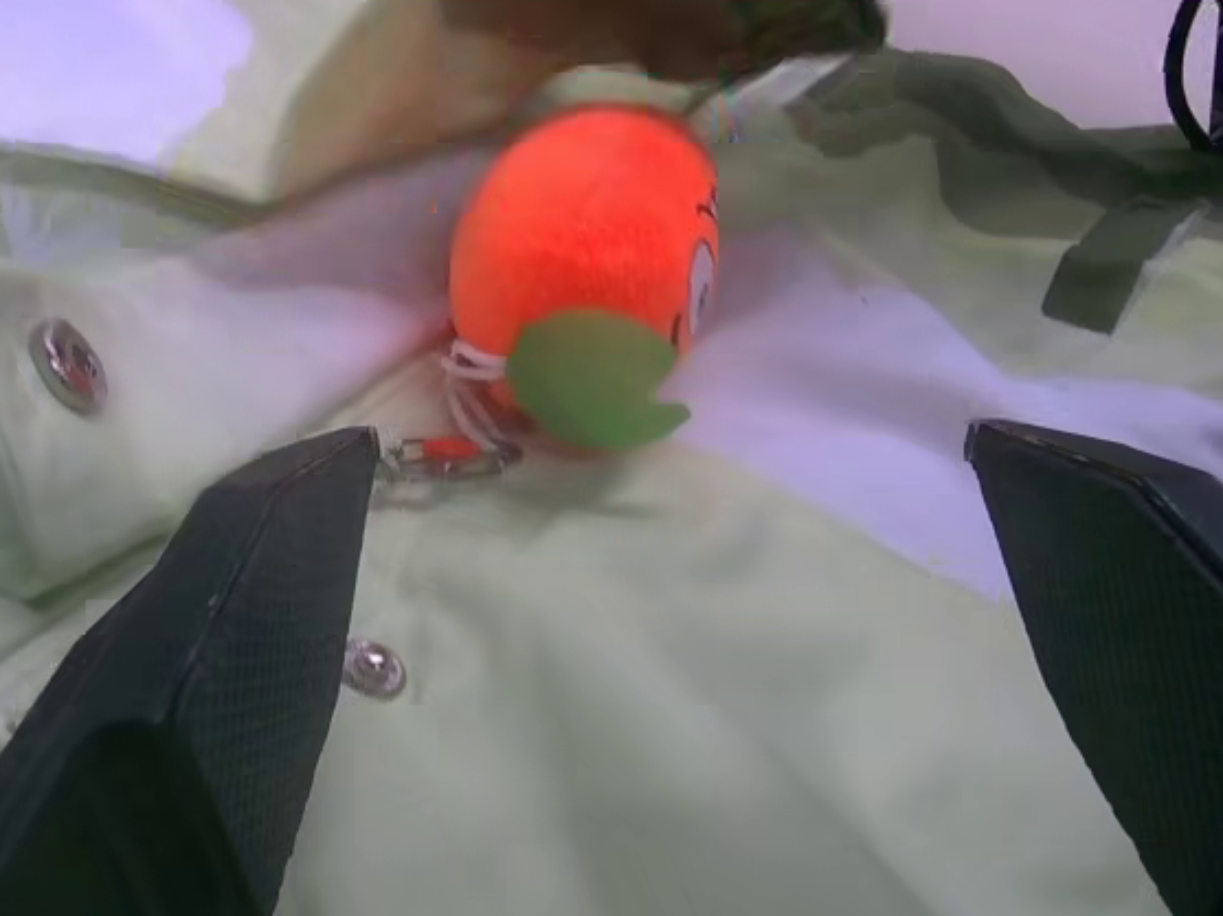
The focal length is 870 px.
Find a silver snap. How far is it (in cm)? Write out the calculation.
Location: (66, 365)
Opposite edges: (40, 324), (97, 410)
Span in pixels = sqrt((97 - 40)^2 + (410 - 324)^2) = 103 px
Physical span: about 1.5 cm
Depth = focal length * physical span / span in pixels = 870 * 1.5 / 103 = 12.7 cm
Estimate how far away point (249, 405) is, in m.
0.15
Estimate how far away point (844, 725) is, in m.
0.14
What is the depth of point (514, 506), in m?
0.16
